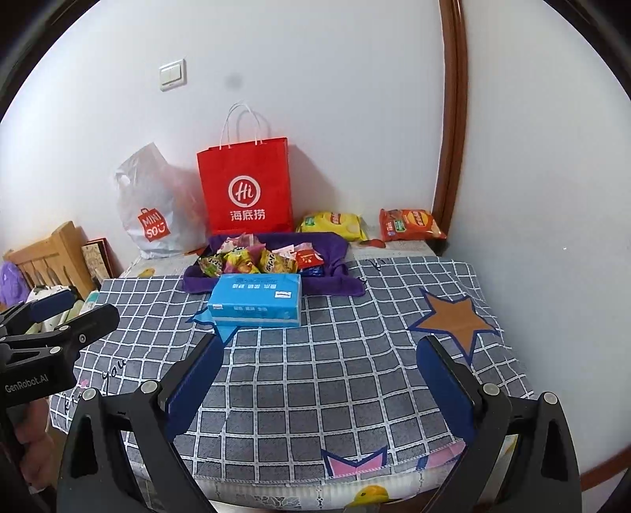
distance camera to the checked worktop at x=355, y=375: 12.6in
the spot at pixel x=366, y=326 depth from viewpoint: 15.8in
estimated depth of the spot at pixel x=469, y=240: 23.4in
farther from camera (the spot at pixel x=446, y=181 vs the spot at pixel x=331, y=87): the spot at pixel x=446, y=181
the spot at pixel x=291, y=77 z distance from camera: 19.0in
